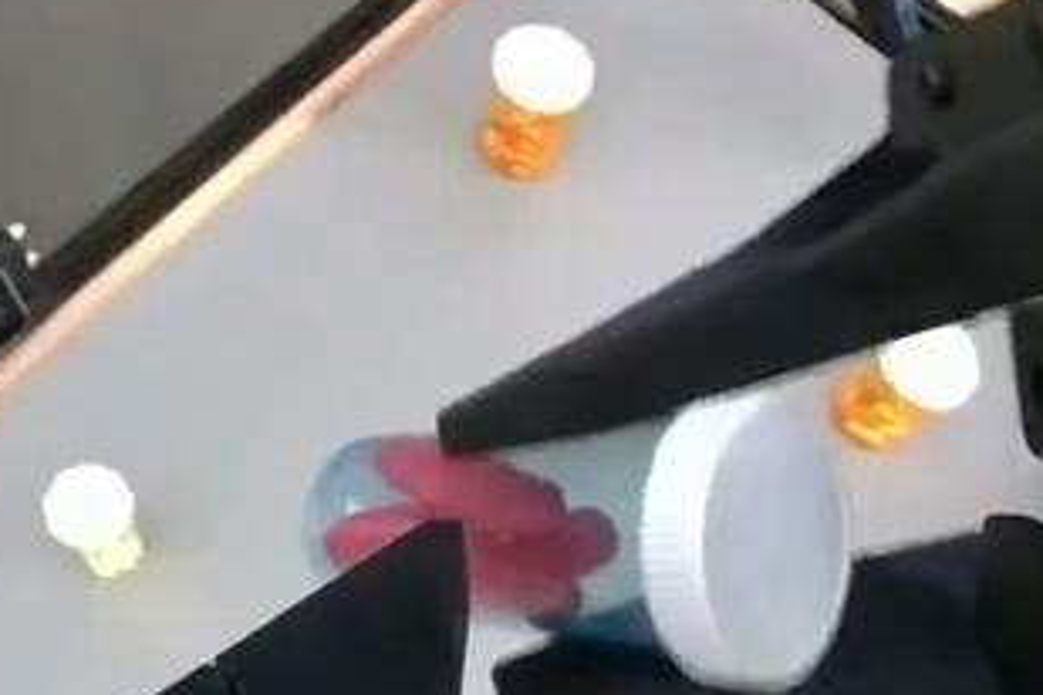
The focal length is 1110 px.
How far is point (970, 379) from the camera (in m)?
0.490
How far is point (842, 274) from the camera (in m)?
0.105
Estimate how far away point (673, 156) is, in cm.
58.1
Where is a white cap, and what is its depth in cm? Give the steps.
Position in the image: (744, 538)
Edges: (744, 396), (744, 686)
Size in pixels = 686 − 396 = 290 px
Real size ≈ 2.7 cm
Depth = focal length × real size ÷ size in pixels = 1110 × 2.7 ÷ 290 = 10.3 cm
